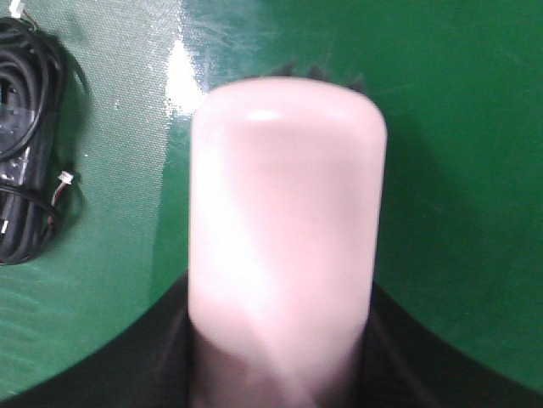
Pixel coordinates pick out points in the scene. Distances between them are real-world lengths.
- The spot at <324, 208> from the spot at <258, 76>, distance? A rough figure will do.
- The spot at <324, 208> and the spot at <258, 76> sit about 120 mm from each other.
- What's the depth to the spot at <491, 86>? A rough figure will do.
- The distance between the lens and the spot at <491, 86> is 187 mm.
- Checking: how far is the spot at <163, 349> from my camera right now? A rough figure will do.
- From where the picture was taken, the spot at <163, 349> is about 84 mm away.
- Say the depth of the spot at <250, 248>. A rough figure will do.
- The z-distance from the camera to the spot at <250, 248> is 91 mm.
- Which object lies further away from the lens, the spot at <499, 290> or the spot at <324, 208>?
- Given the spot at <499, 290> and the spot at <324, 208>, the farther one from the lens is the spot at <499, 290>.
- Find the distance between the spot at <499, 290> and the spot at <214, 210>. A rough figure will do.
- The distance separating the spot at <499, 290> and the spot at <214, 210> is roughly 176 mm.
